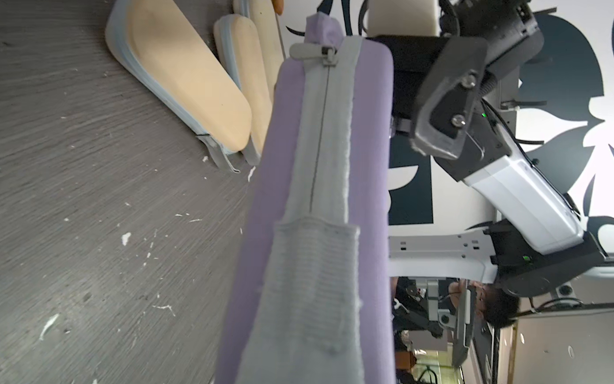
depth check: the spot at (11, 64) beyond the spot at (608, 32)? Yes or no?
no
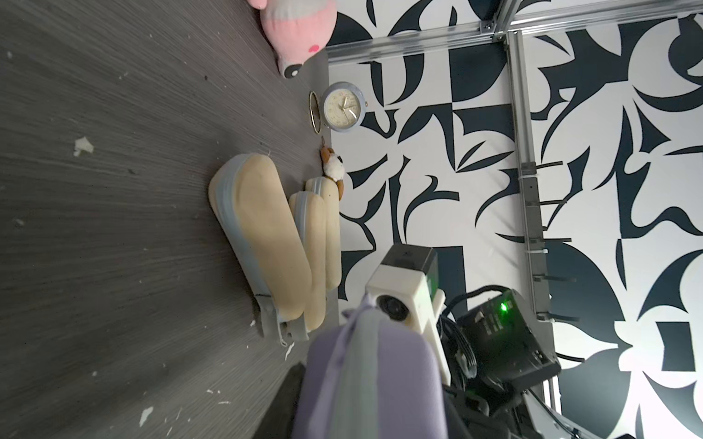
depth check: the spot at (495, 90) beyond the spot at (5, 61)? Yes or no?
yes
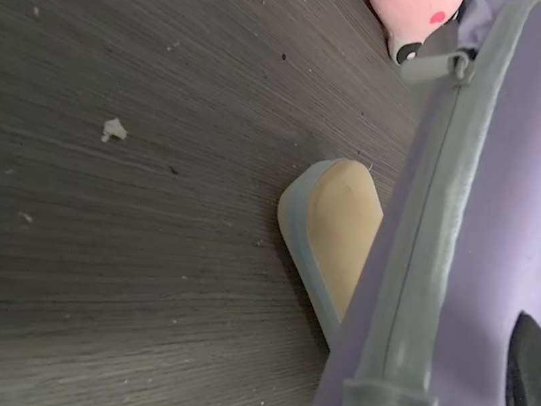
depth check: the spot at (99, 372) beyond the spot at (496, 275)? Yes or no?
yes
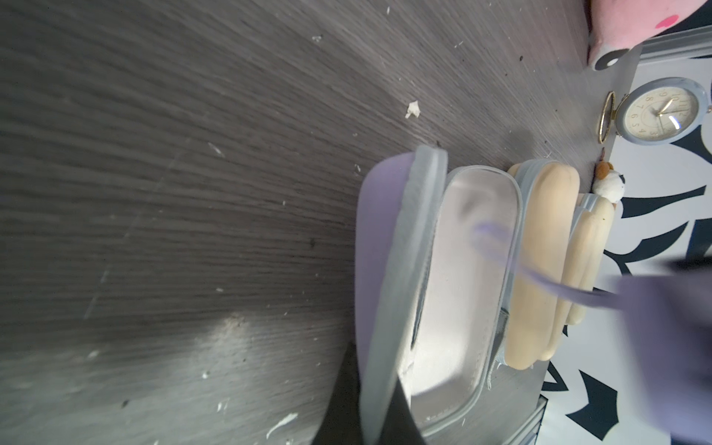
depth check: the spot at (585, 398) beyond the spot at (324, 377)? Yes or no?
yes
